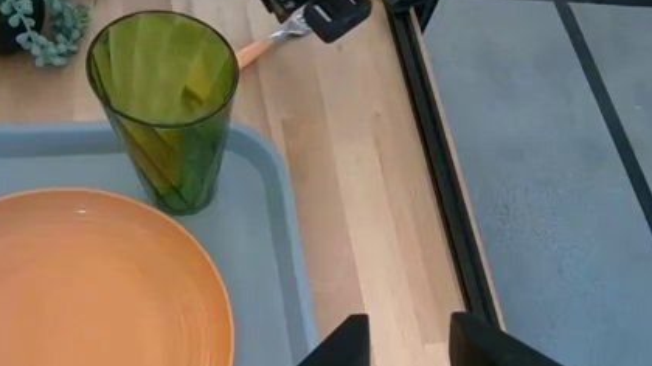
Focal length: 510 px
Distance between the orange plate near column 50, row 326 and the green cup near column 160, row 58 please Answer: 21.7 cm.
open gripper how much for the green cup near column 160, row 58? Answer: 8.9 cm.
